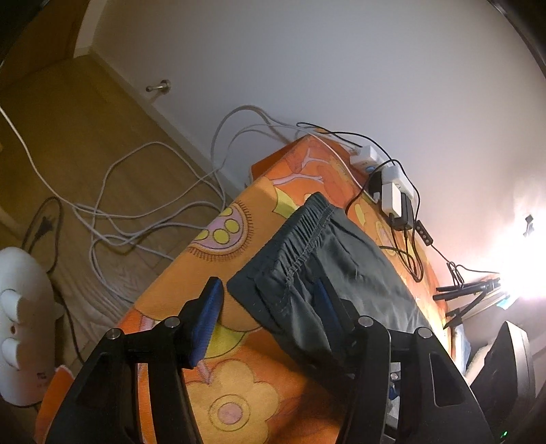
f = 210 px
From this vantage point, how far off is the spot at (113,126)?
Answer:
460 mm
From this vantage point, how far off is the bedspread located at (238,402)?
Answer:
88 mm
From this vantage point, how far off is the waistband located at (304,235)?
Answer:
156 mm
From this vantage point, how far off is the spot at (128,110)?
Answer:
508 mm
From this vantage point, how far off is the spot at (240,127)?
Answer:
475 mm
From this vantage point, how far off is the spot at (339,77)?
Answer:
306 mm
